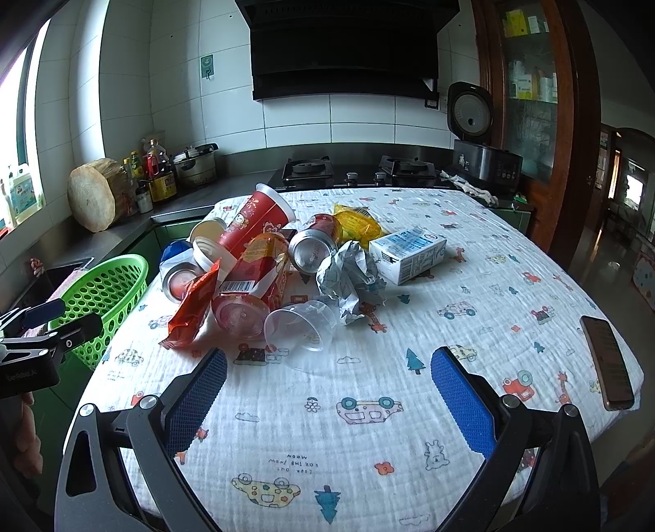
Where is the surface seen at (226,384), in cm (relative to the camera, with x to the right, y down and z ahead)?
(-9.8, 10.3, 21.7)

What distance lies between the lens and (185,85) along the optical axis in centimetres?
86.6

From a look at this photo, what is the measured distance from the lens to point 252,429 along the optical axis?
179 mm

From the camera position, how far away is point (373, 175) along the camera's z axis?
974 millimetres

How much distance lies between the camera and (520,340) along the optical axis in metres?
0.231

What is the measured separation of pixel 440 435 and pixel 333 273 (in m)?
0.184

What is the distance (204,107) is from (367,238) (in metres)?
1.207

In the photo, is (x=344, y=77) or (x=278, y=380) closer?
(x=278, y=380)

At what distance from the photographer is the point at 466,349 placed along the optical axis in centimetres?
23.4

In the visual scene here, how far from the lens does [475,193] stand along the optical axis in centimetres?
77.6

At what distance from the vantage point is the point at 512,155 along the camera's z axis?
2.335ft

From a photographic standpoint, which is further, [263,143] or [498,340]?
[263,143]

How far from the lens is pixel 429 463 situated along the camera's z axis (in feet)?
0.476

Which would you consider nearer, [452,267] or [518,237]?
[452,267]

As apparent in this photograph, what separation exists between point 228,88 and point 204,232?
105.5 centimetres

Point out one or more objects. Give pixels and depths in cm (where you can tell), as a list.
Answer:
- clear plastic cup (301, 325)
- milk carton (409, 254): 31.8 cm
- phone (607, 361)
- gas hob (356, 170)
- rice cooker (479, 135): 91.6 cm

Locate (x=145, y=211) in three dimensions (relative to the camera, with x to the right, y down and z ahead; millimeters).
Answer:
(-746, -276, 814)

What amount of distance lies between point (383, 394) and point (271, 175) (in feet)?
3.524
